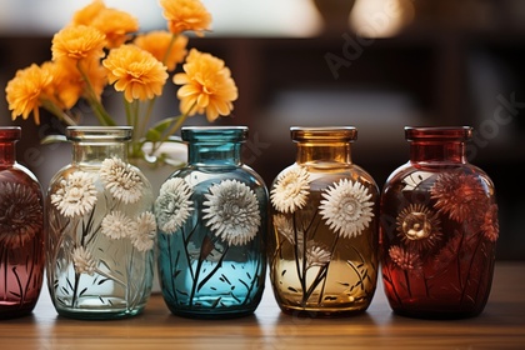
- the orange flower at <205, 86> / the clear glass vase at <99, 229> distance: 0.15 m.
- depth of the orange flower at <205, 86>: 1.07 m.
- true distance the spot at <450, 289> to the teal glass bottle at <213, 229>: 0.18 m.
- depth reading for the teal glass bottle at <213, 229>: 0.99 m.
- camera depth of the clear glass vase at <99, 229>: 0.99 m.
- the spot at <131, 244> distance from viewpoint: 1.00 m.
